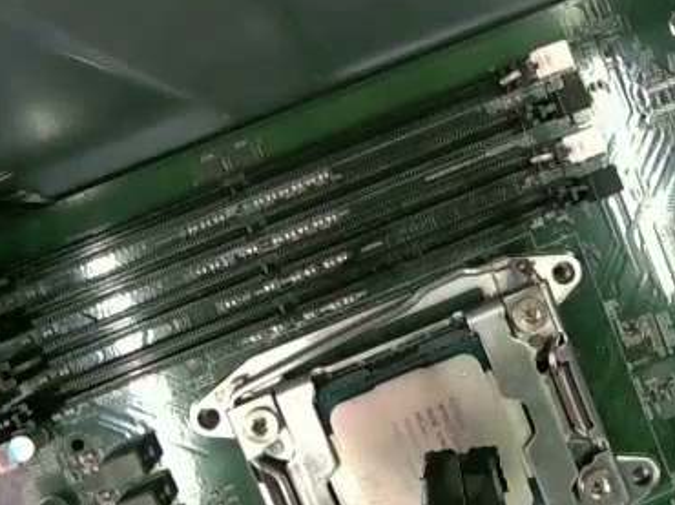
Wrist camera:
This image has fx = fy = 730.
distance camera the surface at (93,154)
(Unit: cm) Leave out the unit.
16.7

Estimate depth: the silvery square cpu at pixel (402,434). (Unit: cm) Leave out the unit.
17.6

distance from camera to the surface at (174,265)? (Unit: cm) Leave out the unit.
18.1

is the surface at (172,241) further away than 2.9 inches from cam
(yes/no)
yes

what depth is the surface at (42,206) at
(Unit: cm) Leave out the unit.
18.2

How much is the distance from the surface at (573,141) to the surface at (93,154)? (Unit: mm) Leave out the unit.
108

